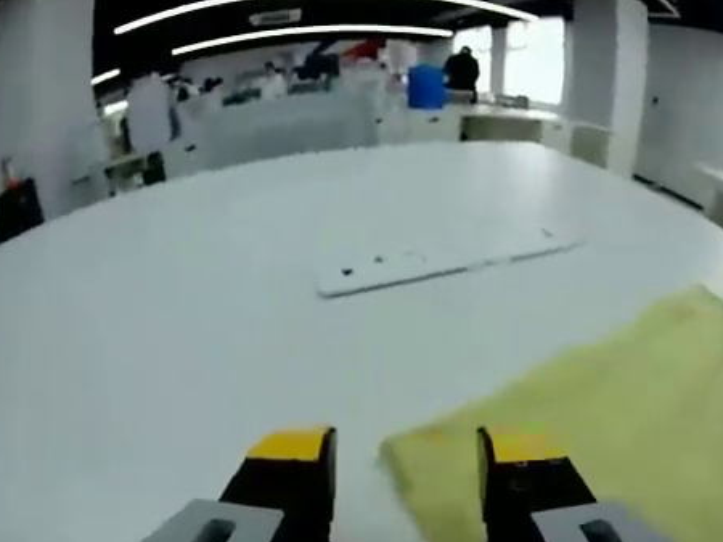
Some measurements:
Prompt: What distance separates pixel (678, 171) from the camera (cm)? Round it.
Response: around 283 centimeters

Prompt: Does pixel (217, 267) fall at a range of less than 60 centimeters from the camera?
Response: yes

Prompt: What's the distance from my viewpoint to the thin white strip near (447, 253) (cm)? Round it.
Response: around 32 centimeters

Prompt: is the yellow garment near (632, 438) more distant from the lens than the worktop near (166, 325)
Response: no

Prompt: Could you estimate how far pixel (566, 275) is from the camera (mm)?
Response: around 278 millimeters

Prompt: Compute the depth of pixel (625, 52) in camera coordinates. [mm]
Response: around 2439 millimeters

